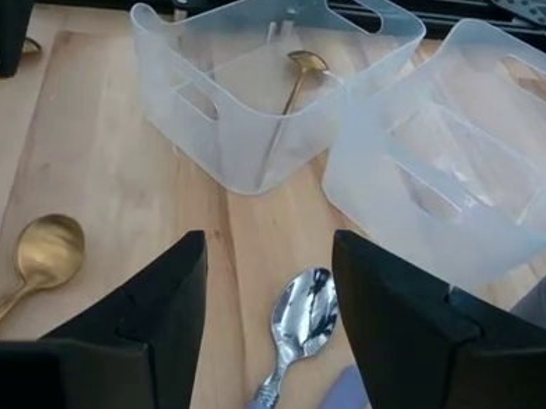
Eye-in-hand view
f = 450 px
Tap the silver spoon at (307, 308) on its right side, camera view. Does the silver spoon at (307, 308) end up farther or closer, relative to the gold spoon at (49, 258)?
closer
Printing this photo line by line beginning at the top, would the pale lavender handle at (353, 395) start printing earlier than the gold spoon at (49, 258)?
no
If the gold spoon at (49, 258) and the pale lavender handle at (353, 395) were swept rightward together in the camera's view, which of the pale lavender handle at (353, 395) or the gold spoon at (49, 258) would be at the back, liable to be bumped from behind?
the gold spoon
